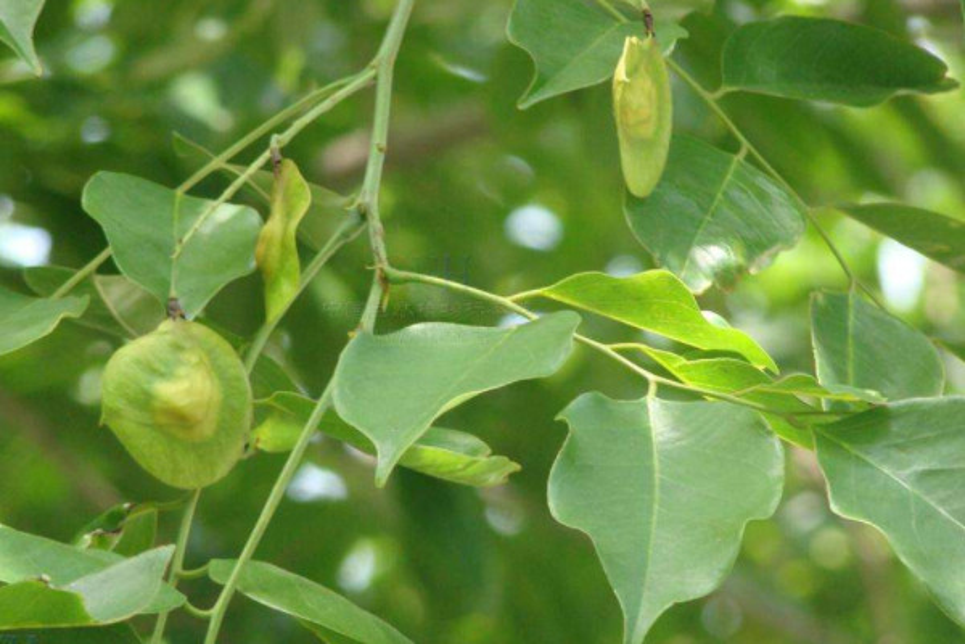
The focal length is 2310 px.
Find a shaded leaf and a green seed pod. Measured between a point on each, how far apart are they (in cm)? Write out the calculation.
Shaded leaf: at (417, 458), depth ~ 66.9 cm
Green seed pod: at (179, 403), depth ~ 64.7 cm
Difference across the image ~ 6.8 cm
Depth difference = 66.9 - 64.7 = 2.2 cm
Total distance = sqrt(difference across the image**2 + depth difference**2) = sqrt(6.8**2 + 2.2**2) = 7.1 cm
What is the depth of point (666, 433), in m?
0.64
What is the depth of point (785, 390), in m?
0.66
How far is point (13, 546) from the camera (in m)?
0.64
